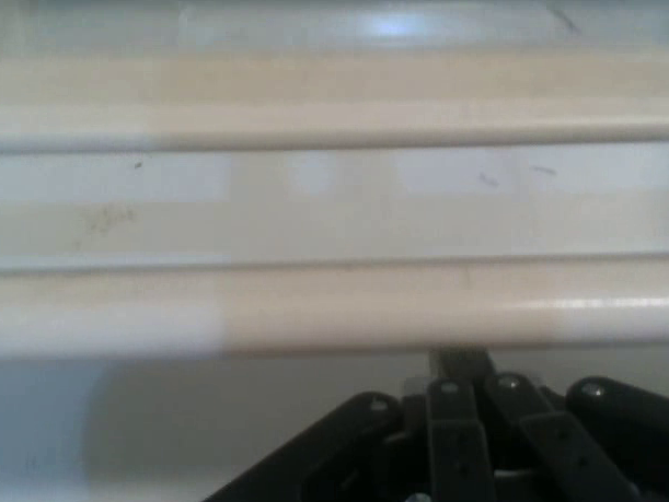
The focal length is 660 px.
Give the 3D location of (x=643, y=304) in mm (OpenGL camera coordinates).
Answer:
(69, -12, -150)

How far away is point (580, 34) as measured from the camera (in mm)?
330

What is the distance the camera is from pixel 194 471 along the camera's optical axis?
0.789 feet

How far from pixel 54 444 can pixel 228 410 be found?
0.063 m

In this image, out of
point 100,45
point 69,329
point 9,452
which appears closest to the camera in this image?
point 69,329

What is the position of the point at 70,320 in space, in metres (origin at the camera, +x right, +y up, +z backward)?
(-0.058, -0.015, -0.146)

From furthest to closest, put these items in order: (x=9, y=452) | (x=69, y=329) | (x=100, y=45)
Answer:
(x=100, y=45) > (x=9, y=452) > (x=69, y=329)

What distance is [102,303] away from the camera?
147 millimetres

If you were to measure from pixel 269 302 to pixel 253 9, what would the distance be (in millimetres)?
230

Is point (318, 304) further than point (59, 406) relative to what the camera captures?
No

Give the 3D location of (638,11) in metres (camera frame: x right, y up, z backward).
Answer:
(0.153, 0.121, -0.336)

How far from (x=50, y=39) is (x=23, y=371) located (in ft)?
0.553

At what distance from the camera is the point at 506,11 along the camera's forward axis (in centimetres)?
33.4

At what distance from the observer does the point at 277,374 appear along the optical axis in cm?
25.6

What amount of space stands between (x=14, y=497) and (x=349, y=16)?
0.844 feet

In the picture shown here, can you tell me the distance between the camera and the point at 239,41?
0.329 metres

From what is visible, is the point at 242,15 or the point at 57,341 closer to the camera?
the point at 57,341

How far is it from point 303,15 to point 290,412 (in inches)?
7.80

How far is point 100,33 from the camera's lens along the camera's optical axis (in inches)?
12.98

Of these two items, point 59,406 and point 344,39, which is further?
point 344,39

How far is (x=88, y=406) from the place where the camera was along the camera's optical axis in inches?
9.78

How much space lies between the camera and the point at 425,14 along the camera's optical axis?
0.335 meters

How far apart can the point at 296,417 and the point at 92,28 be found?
0.217 meters
